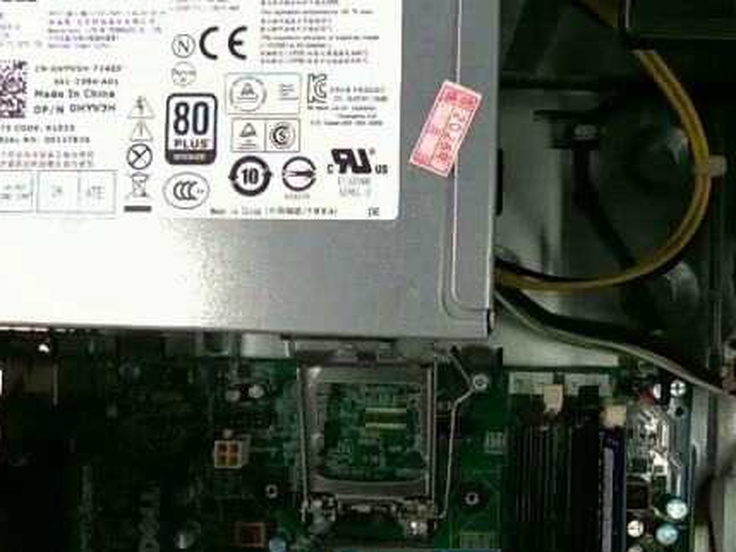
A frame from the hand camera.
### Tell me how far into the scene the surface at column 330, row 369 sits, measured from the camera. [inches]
Close to 10.0 in.

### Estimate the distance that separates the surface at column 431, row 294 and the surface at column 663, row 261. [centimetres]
About 11.7 cm apart.

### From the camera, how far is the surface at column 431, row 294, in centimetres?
11.3 cm from the camera.

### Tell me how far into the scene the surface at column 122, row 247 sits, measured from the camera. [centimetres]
Around 11.7 cm.

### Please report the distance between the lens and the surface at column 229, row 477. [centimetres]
25.1 cm, roughly.

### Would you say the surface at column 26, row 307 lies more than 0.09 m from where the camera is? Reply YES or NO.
YES

